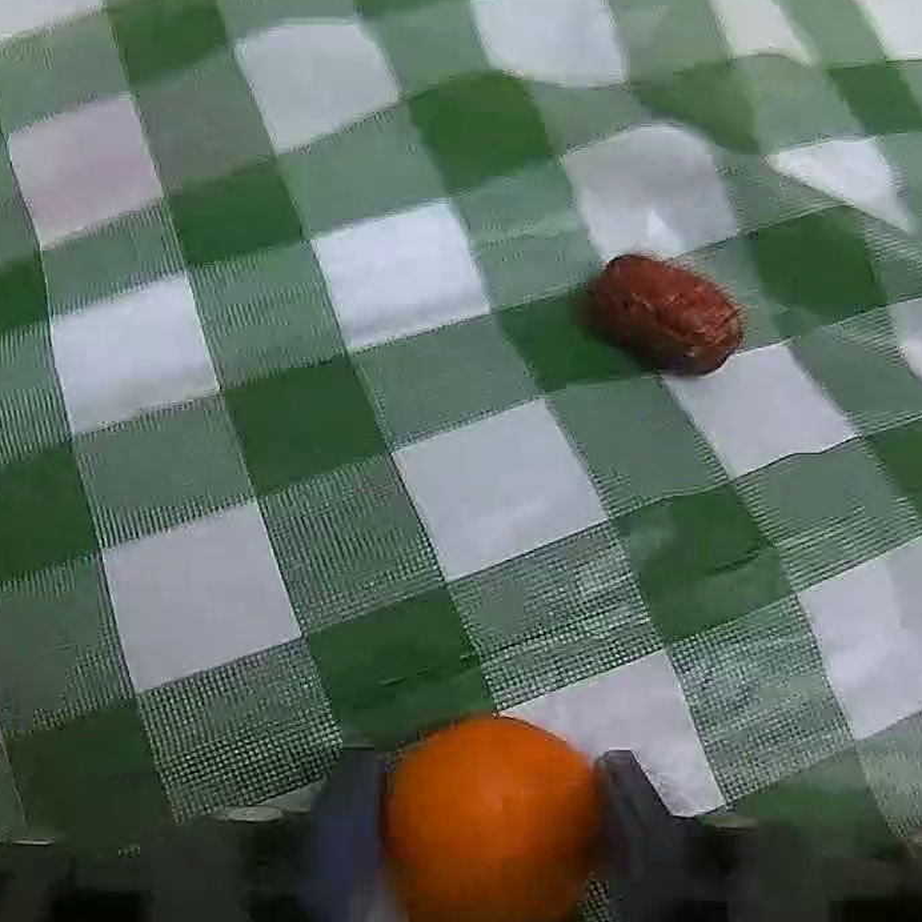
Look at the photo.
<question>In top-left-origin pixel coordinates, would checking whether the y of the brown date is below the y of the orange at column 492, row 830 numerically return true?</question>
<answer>yes</answer>
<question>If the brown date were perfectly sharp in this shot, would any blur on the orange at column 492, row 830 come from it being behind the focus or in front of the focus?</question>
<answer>in front of the focus</answer>
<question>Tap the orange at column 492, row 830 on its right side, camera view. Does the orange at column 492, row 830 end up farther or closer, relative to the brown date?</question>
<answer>farther</answer>
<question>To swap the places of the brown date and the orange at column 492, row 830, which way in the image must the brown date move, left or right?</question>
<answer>left</answer>
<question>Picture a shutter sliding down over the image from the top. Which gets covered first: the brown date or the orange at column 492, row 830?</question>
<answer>the brown date</answer>
